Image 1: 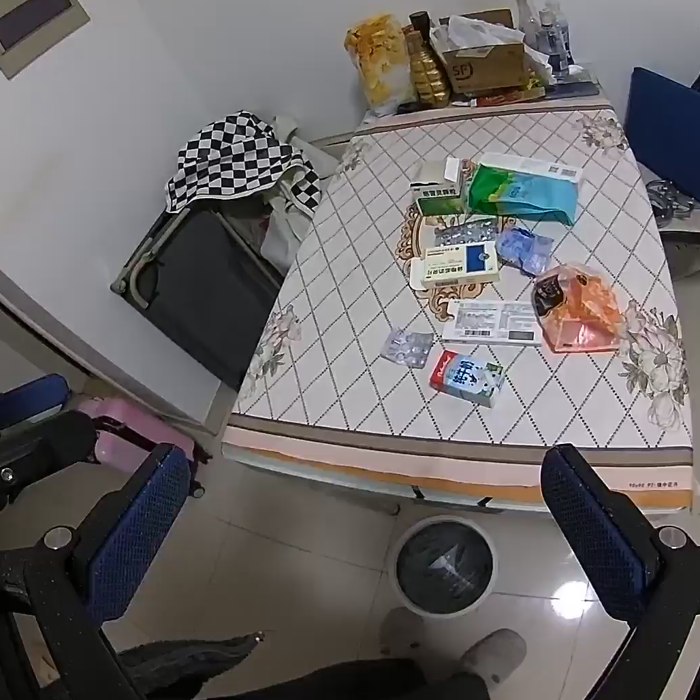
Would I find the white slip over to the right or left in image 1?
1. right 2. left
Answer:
1.
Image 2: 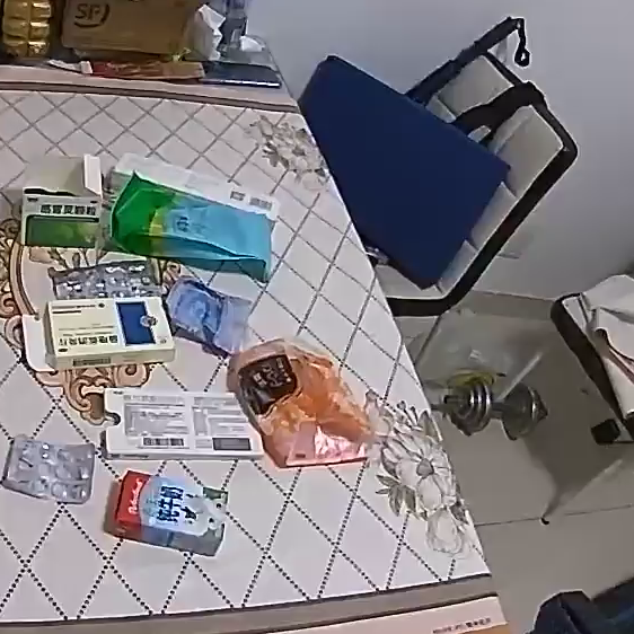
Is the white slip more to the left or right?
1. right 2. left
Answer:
2.
